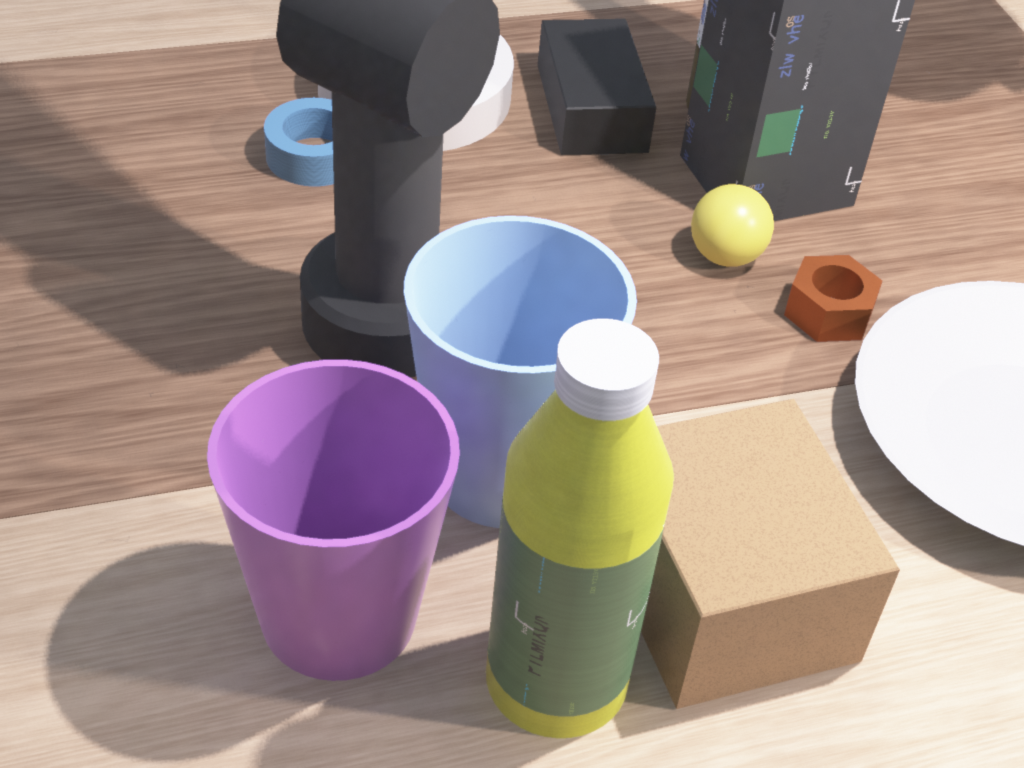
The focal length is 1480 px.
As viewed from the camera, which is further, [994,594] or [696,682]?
[994,594]

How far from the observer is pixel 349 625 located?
0.519 meters

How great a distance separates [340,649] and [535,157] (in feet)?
1.114

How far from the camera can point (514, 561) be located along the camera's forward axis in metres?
0.486

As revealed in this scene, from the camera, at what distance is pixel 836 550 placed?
1.756 ft

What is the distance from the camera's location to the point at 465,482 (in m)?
0.589

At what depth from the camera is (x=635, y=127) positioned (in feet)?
2.557

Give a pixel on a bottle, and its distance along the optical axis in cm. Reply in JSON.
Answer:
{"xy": [579, 536], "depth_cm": 45.8}

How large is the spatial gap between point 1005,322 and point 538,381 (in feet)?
0.917

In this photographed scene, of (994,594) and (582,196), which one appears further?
(582,196)

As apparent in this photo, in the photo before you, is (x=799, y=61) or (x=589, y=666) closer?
(x=589, y=666)

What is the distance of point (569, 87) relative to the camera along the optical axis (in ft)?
2.552

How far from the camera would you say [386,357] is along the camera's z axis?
2.122 ft

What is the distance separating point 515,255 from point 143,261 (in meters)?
0.210

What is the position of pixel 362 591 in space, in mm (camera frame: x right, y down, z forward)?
(-51, 70, 502)

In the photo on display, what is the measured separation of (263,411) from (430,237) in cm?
13.8

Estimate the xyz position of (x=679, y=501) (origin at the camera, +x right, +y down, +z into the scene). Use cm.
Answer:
(6.2, 4.3, 54.6)

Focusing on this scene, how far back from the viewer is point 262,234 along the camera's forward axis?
2.382ft
